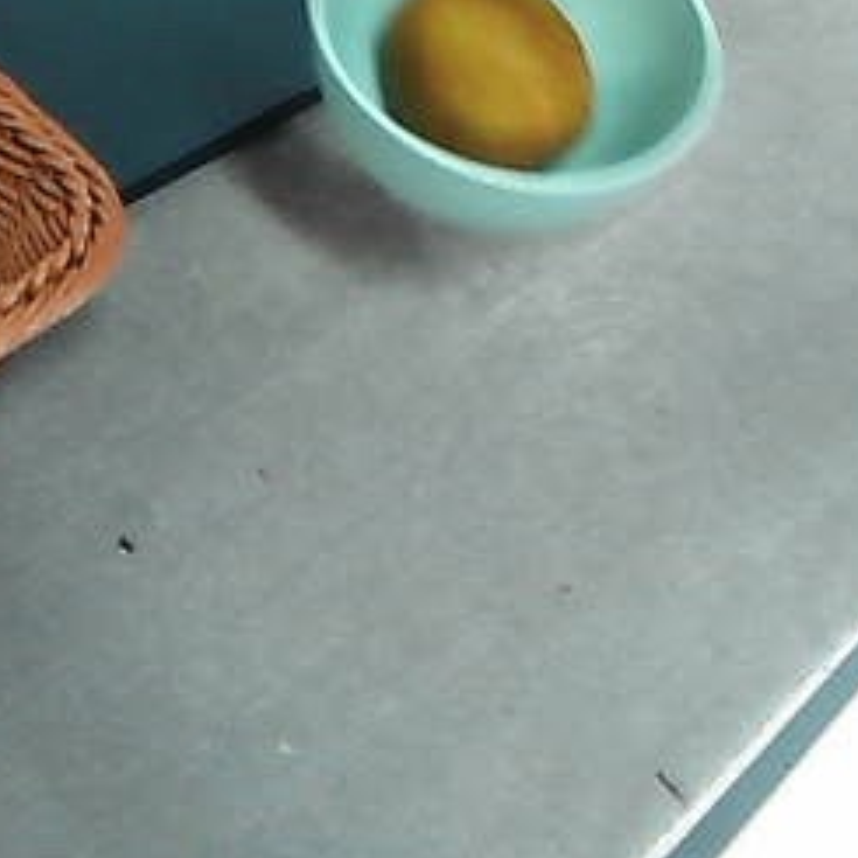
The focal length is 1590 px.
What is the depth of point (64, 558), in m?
0.425
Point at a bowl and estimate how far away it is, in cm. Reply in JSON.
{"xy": [642, 22], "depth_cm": 52.1}
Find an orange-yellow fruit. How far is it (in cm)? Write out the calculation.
Position in the image: (485, 68)
Edges: (396, 18), (590, 115)
Apparent size = sqrt((590 - 396)^2 + (115 - 18)^2) = 217 px
Actual size: about 6.8 cm
Distance from the camera = focal length * actual size / apparent size = 1590 * 6.8 / 217 = 49.8 cm
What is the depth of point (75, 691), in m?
0.402
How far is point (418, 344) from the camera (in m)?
0.493
